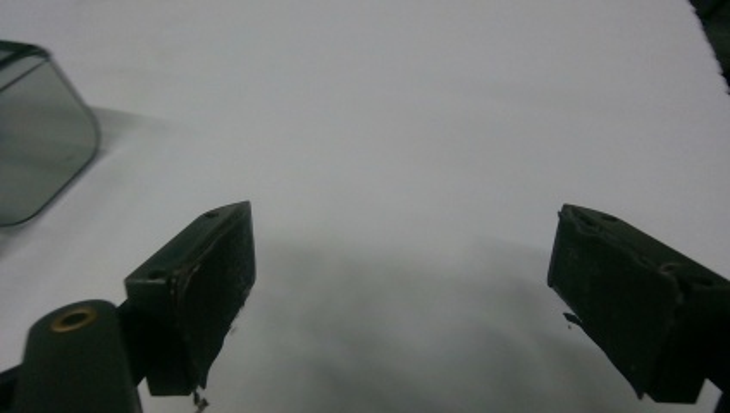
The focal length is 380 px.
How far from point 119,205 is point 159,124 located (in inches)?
2.10

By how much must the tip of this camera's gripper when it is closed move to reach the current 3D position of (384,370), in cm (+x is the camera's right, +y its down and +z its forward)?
(-0.3, 4.2, -0.3)

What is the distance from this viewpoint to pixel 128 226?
14.9 centimetres

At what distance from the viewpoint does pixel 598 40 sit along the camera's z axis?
22.3 cm

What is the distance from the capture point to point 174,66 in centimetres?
22.6

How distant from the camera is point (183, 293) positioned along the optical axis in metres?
0.064

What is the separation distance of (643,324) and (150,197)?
0.170 metres

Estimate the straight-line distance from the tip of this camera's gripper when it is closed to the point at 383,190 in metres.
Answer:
0.045

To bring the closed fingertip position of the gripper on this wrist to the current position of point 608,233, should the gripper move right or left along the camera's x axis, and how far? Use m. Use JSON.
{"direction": "right", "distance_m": 0.043}

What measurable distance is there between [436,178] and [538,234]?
45mm

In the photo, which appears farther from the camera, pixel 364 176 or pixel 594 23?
pixel 594 23

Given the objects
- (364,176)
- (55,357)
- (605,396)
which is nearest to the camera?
(55,357)

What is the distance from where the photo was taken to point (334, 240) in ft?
0.460

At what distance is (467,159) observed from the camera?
0.164m

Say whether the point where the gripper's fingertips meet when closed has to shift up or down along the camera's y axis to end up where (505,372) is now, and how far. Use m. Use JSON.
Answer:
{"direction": "down", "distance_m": 0.042}

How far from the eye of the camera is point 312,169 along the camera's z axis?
164 millimetres

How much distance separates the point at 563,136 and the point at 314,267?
0.127 metres

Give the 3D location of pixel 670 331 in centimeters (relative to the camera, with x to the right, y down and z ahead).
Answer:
(5.2, 2.1, 6.3)

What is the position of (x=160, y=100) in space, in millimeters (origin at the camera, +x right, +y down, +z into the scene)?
(-111, -58, 204)

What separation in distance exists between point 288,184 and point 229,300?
0.082 meters

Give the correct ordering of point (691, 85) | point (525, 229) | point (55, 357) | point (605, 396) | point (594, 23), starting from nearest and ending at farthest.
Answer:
point (55, 357), point (605, 396), point (525, 229), point (691, 85), point (594, 23)

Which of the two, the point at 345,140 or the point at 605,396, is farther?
the point at 345,140

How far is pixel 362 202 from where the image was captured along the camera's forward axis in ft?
0.497

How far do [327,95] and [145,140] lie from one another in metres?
0.093

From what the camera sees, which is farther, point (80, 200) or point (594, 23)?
point (594, 23)

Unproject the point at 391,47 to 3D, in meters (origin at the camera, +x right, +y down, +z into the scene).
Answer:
(0.017, -0.097, 0.228)

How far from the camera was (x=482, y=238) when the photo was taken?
13.8cm
